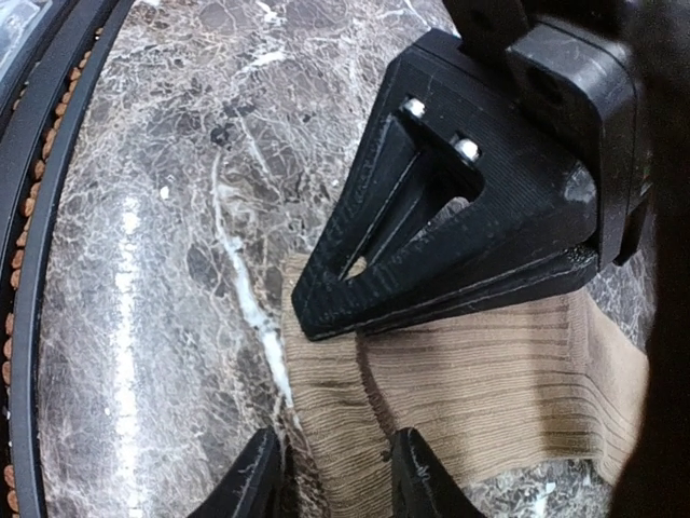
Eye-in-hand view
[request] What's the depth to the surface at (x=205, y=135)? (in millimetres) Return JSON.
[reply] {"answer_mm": 134}
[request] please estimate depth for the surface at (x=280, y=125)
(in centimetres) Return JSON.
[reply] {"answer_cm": 14.5}
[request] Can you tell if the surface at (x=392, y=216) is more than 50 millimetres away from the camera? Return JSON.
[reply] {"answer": true}
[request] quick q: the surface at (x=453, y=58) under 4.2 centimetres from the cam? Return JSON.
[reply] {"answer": false}
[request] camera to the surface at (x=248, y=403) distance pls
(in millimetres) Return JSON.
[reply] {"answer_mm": 100}
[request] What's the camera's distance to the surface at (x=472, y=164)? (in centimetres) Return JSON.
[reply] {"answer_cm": 6.9}
